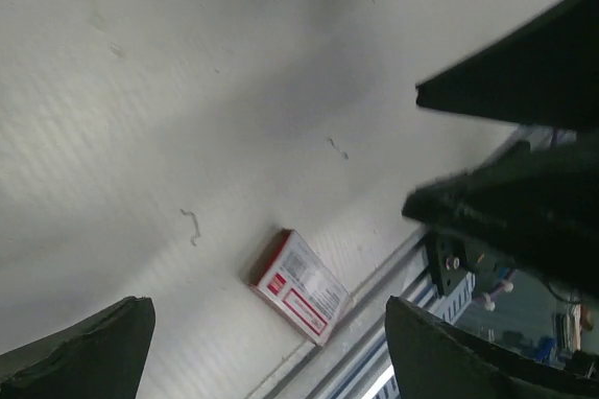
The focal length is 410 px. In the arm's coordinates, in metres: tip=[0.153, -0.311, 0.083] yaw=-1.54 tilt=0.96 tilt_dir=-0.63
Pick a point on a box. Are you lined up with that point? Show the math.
Box: pixel (291, 279)
Where the gripper would land, going straight down: (178, 273)
Offset right in the image ≈ 0.061 m
Offset up in the image ≈ -0.010 m
Image right, in the arm's axes = (cos(yaw), sin(yaw)) = (cos(-1.54), sin(-1.54)) = (0.031, -1.000)
Image up, in the arm's axes = (-sin(yaw), cos(yaw)) = (1.000, 0.031)
Move = offset right * image right + offset up * image up = 0.061 * (0.031, -1.000) + (-0.010) * (1.000, 0.031) = (-0.008, -0.061) m
New position = tip + move = (0.153, -0.311) + (-0.008, -0.061) = (0.145, -0.372) m
Length of the move = sqrt((-0.008)^2 + (-0.061)^2) = 0.062 m
Lined up (within 0.02 m)? 0.062 >= 0.02, so no
